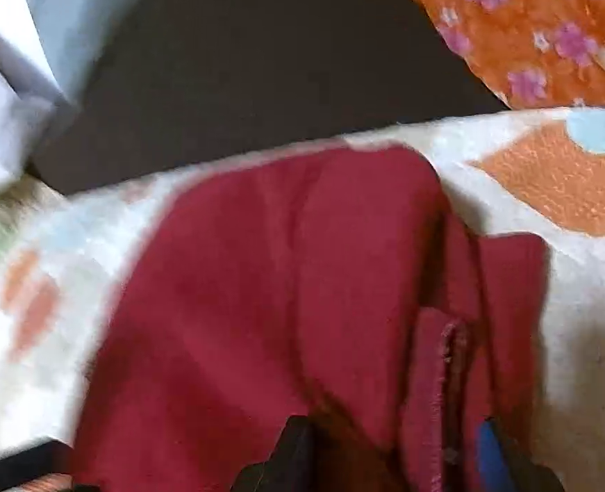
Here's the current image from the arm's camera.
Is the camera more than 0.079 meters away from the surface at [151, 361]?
Yes
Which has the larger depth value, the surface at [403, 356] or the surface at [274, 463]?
The surface at [403, 356]
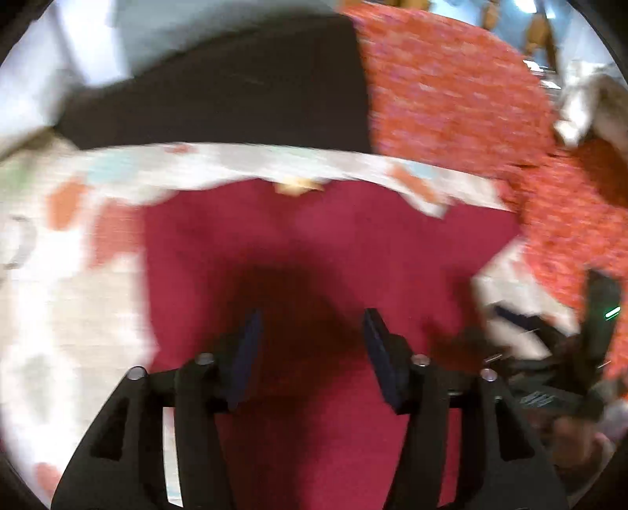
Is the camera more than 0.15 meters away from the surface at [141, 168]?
Yes
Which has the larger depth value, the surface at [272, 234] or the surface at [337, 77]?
The surface at [337, 77]
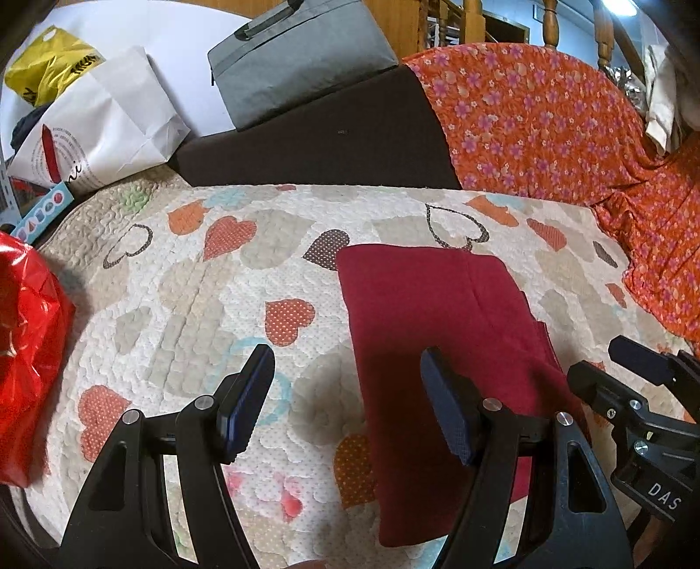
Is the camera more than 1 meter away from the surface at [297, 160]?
No
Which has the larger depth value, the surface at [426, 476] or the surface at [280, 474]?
The surface at [280, 474]
